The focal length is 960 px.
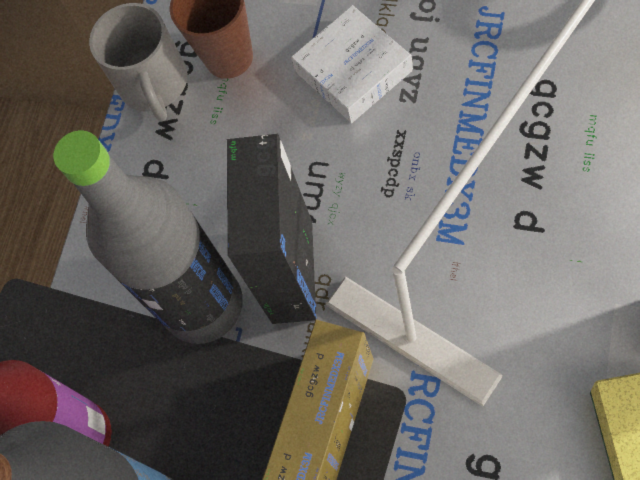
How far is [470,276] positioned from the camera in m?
0.844

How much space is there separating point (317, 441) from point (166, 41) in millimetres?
403

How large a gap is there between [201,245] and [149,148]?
239mm

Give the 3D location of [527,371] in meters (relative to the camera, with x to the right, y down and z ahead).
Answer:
(0.173, 0.110, 0.806)

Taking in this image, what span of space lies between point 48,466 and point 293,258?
260 millimetres

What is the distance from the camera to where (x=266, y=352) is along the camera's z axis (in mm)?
844

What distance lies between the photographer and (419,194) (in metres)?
0.879

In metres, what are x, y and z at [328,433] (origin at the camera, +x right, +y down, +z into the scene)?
(0.006, 0.146, 0.727)

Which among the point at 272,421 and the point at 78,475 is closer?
the point at 78,475

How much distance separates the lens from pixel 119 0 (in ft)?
6.284

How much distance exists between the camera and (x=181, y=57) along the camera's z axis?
95.3cm

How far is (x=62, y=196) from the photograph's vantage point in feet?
6.627

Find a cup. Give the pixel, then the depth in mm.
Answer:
(221, 45), 889 mm

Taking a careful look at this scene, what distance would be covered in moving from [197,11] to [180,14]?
0.028 m

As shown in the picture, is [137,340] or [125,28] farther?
[125,28]

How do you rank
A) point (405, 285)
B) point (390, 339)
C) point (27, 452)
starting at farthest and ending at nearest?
point (390, 339), point (405, 285), point (27, 452)

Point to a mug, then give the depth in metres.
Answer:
[132, 45], 0.963 metres

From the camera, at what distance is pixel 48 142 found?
2.075 m

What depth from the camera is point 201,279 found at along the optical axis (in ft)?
2.458
